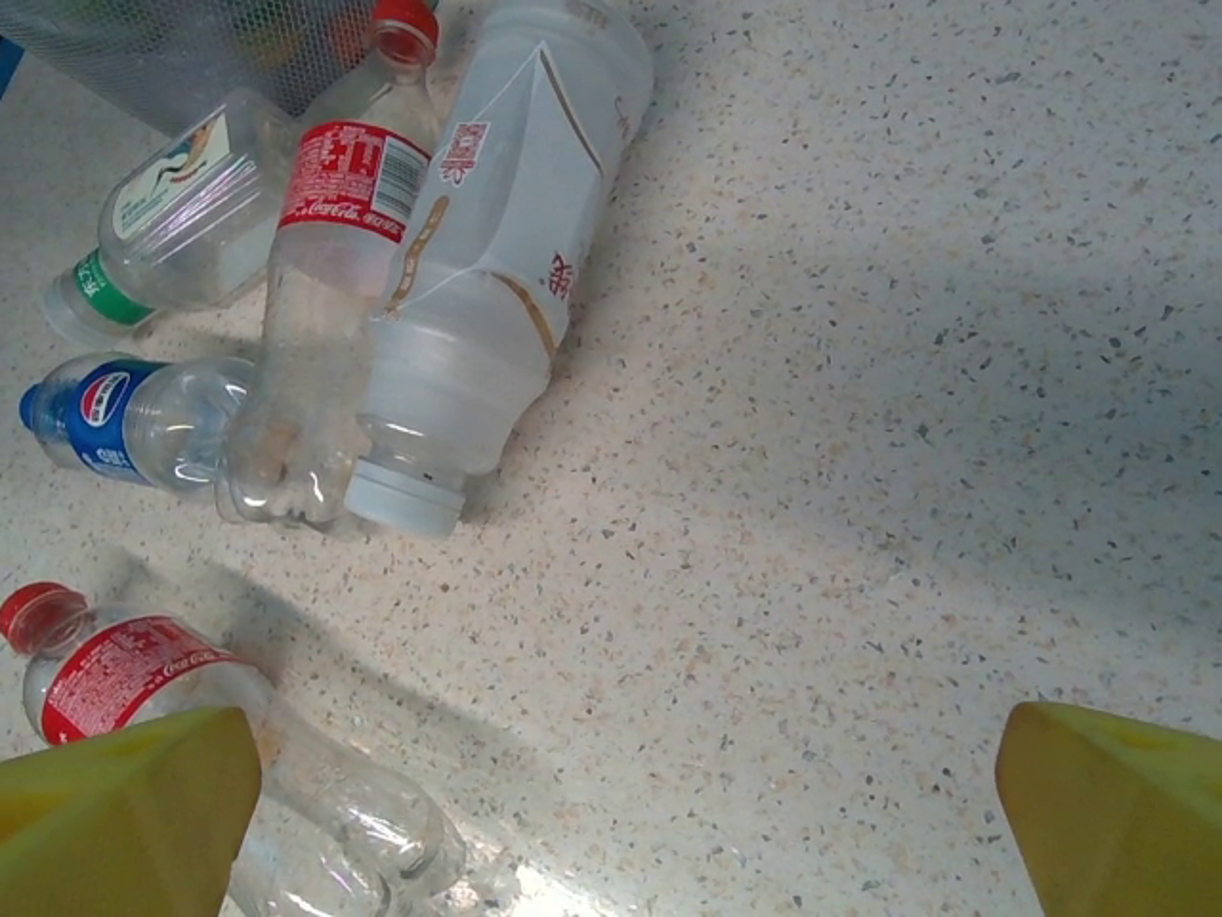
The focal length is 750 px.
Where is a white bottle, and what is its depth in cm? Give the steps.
Pixel: (558, 85)
Opposite edges: (413, 233), (569, 289)
Size in the image = √((569 - 413)² + (289 - 233)²) = 166 px
Physical size ≈ 5.6 cm
Depth = focal length · physical size / size in the image = 750 · 5.6 / 166 = 25.3 cm
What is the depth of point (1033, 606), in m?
0.209
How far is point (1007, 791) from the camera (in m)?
0.093
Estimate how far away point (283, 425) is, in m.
0.281
